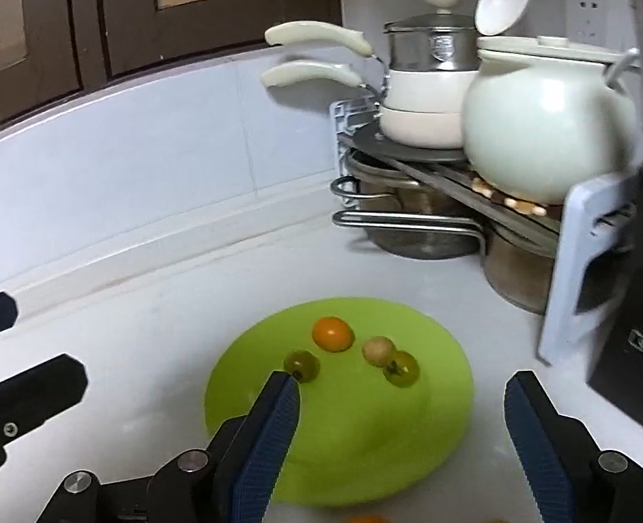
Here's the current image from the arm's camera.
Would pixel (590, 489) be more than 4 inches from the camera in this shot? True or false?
False.

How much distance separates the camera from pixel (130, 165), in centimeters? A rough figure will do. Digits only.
51

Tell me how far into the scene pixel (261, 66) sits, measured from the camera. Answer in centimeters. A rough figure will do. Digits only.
51

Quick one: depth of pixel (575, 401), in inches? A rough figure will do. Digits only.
11

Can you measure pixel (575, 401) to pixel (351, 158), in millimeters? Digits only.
362

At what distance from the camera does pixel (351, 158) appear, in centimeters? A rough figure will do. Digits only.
50

